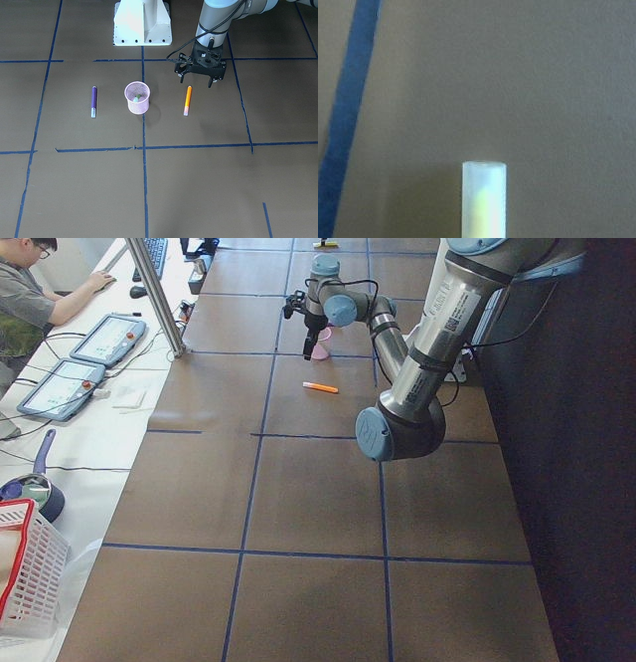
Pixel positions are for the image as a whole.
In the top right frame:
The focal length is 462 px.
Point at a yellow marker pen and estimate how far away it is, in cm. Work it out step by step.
Position in the image: (484, 226)
Edges: (461, 228), (506, 228)
Size in pixels = 506 − 461 = 45 px
Actual size ≈ 1.6 cm
Depth = focal length × actual size ÷ size in pixels = 462 × 1.6 ÷ 45 = 16.4 cm
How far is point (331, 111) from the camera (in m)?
0.174
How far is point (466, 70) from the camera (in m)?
0.176
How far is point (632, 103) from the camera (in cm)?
17.6
